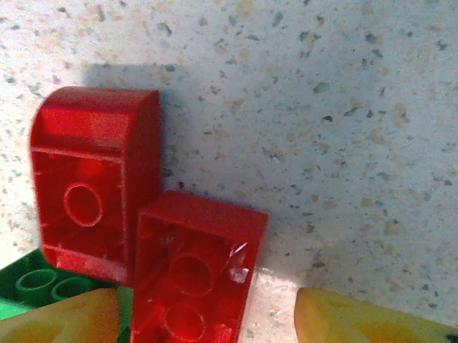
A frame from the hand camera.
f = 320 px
If a gripper meant to grasp the rightmost of the upturned red brick at x=196, y=289 or the green brick at x=15, y=293 in the image slipped onto the other one, which did it end up grasping?
a. the green brick
b. the upturned red brick
a
In the camera's view, which way, right or left, should the green brick at x=15, y=293 be pushed to move it toward the gripper?
a. left
b. right
b
